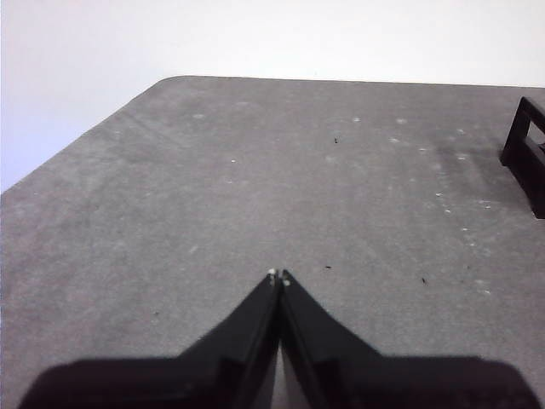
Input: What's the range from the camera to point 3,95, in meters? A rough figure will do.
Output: about 0.79 meters
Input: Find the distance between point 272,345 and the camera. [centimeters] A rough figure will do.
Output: about 11 centimeters
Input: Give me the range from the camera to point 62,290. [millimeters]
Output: about 289 millimeters
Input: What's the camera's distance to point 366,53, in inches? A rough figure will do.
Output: about 28 inches
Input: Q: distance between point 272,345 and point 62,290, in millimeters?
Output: about 240 millimeters
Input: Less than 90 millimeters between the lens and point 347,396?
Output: yep
